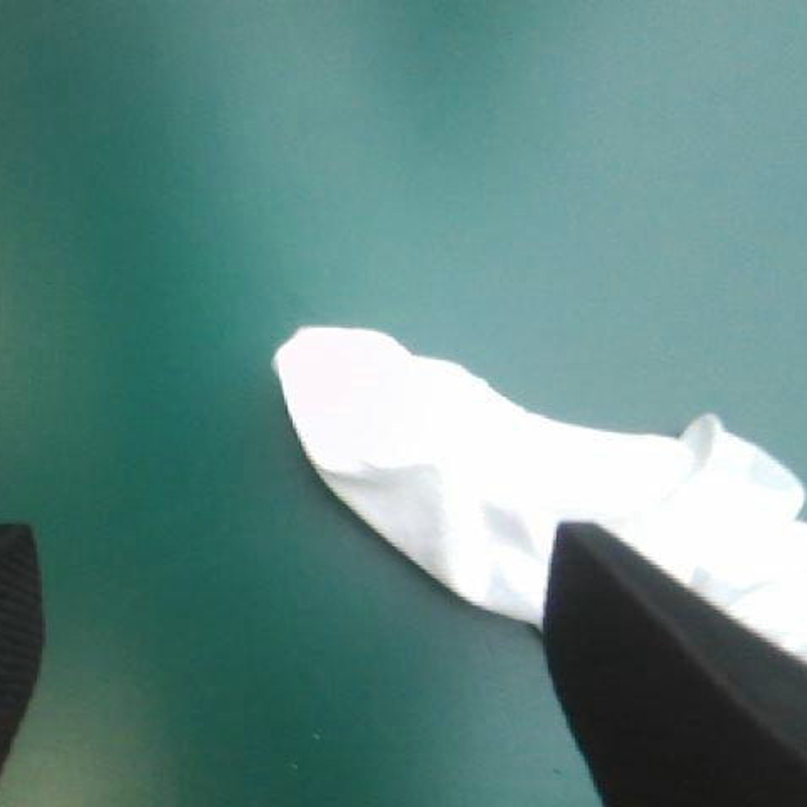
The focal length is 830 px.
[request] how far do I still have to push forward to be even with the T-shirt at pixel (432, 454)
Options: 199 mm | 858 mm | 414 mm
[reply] 199 mm
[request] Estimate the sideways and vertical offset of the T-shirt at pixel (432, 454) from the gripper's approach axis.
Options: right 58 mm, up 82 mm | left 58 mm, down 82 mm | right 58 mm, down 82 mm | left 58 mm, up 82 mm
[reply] right 58 mm, down 82 mm
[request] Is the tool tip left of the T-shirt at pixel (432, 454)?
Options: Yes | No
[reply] Yes
